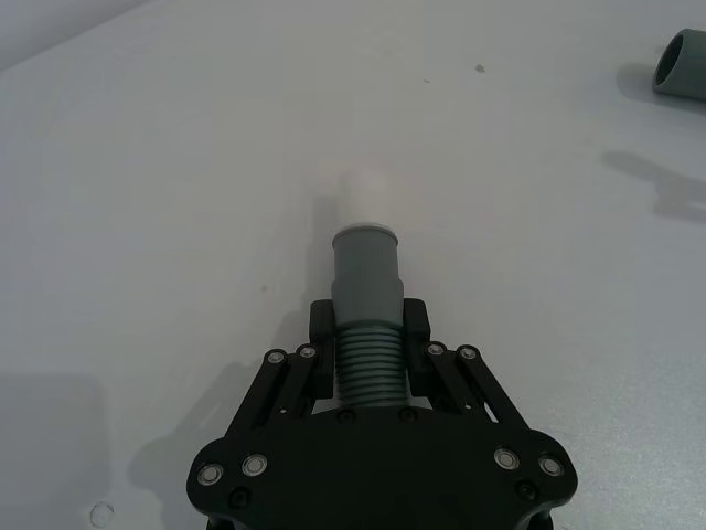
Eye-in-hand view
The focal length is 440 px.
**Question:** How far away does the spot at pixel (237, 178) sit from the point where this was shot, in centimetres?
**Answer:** Around 20 centimetres.

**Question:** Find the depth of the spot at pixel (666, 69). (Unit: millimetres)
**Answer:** 244 millimetres.

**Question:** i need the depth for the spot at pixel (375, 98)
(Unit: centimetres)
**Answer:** Estimated at 22 centimetres.

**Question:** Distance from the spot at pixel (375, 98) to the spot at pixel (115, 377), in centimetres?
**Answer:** 17 centimetres or so.

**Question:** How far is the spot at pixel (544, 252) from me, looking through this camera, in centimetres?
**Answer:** Roughly 19 centimetres from the viewpoint.

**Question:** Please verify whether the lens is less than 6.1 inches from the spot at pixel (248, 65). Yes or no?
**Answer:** No.

